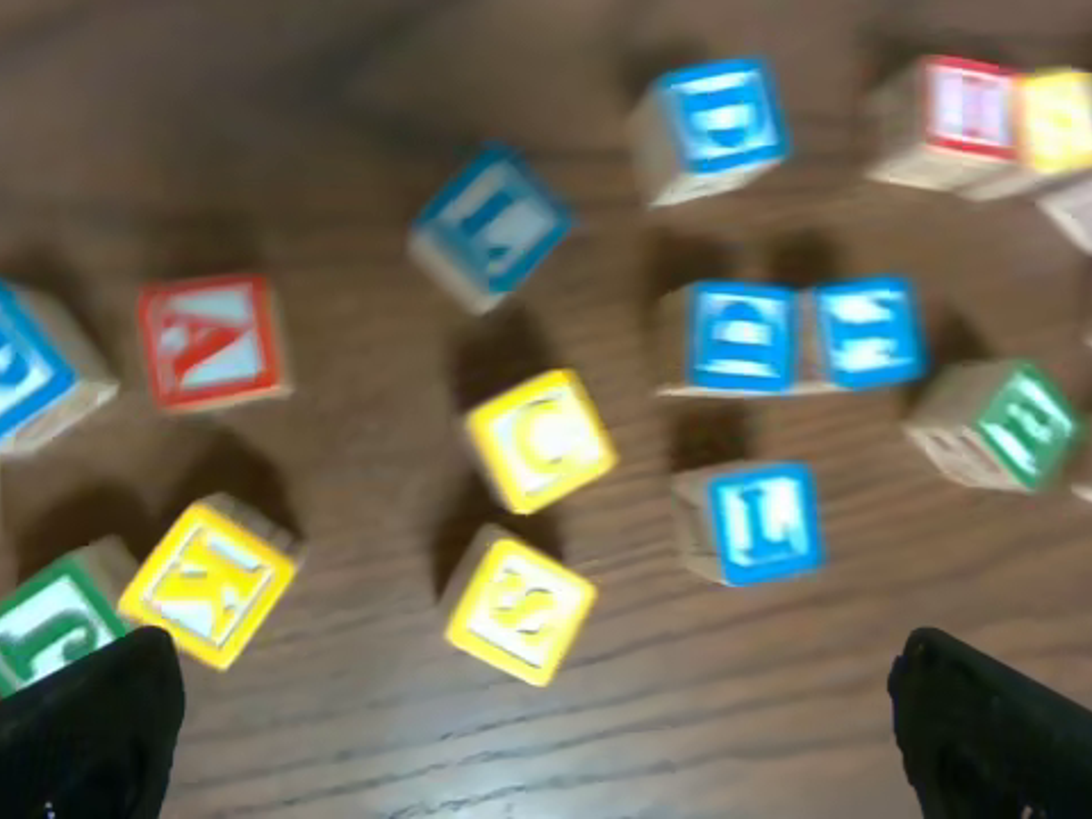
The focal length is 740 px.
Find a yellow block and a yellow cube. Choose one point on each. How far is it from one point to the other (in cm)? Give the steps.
Yellow block: at (210, 583), depth ≈ 17.6 cm
Yellow cube: at (538, 433), depth ≈ 19.4 cm
Difference in the image plane ≈ 8.6 cm
Depth difference = 19.4 - 17.6 = 1.8 cm
Distance = √(difference in the image plane² + depth difference²) = √(8.6² + 1.8²) = 8.8 cm
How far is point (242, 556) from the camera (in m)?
0.18
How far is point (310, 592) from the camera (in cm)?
21.0
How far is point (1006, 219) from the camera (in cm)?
26.4
